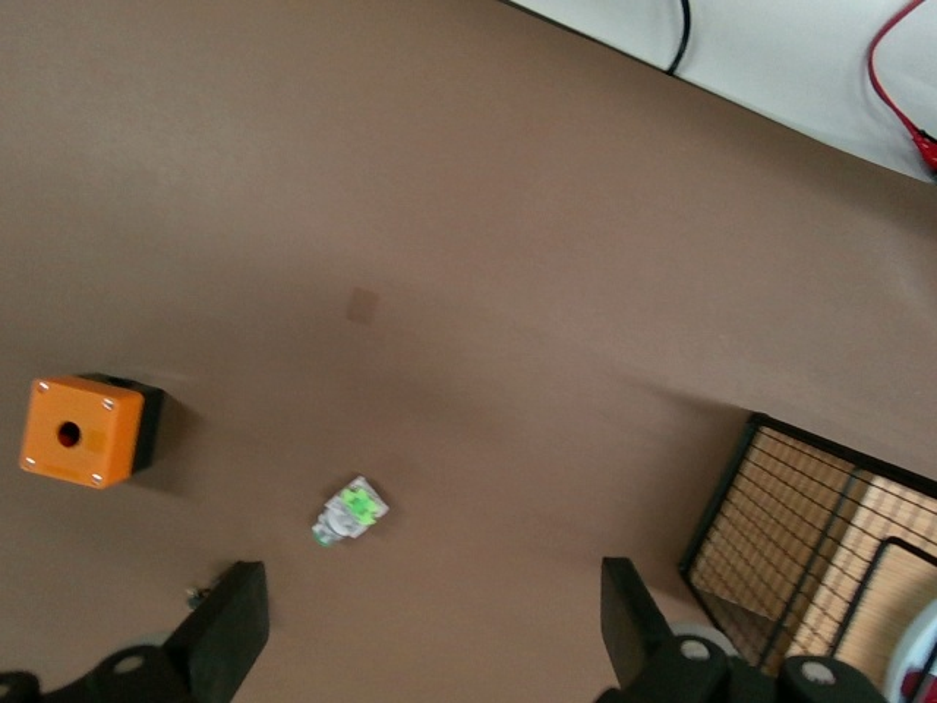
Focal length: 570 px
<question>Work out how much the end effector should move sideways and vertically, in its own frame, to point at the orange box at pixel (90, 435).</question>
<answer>left: 30.2 cm, down: 2.7 cm</answer>
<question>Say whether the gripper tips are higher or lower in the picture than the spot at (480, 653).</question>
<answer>higher</answer>
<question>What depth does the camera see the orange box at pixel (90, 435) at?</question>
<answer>45.8 cm</answer>
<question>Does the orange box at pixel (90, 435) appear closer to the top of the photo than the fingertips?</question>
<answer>yes</answer>
